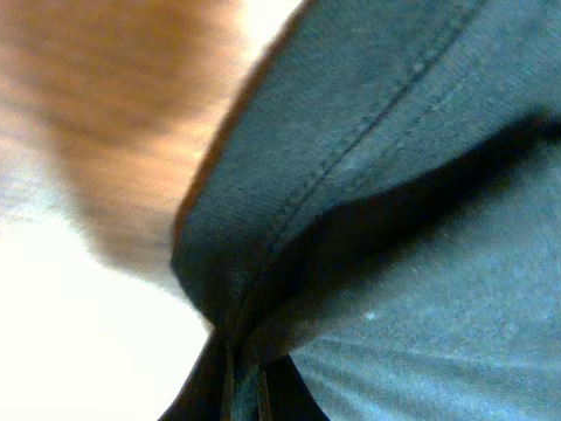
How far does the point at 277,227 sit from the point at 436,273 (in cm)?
4.8

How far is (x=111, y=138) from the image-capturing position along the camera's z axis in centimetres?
6.7

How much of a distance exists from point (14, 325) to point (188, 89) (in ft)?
0.23

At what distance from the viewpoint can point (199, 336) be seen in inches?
3.84

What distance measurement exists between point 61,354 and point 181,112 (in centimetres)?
7.1

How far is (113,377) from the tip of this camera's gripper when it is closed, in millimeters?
39

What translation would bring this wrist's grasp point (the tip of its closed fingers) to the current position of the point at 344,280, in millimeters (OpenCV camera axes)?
(26, -16, 8)

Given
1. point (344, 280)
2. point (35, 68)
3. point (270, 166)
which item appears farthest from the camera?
point (344, 280)

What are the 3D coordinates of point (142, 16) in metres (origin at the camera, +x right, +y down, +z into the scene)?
(-0.022, -0.031, 0.058)

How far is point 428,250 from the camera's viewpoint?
10.3cm

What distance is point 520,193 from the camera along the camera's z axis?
10.1cm

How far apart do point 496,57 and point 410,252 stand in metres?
0.05

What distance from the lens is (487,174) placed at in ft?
0.32

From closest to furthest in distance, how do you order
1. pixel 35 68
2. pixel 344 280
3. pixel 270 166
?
pixel 35 68 → pixel 270 166 → pixel 344 280

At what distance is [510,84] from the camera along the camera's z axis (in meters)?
0.09

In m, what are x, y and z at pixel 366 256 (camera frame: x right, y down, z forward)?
(0.022, 0.012, 0.102)

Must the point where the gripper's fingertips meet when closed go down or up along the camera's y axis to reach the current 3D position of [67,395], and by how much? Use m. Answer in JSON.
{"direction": "down", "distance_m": 0.018}

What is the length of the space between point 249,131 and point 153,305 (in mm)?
48

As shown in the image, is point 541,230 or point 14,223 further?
point 541,230

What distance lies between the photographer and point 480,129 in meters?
0.09

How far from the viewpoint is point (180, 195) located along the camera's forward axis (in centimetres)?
7.7

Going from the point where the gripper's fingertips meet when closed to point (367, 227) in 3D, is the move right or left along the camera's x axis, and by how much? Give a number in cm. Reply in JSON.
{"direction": "right", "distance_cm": 3.1}

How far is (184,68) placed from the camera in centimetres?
6.4

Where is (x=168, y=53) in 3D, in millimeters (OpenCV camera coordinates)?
(-19, -26, 62)

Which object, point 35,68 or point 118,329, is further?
point 118,329

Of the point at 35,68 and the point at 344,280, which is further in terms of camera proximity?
the point at 344,280

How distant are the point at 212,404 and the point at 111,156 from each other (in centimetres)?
4.7
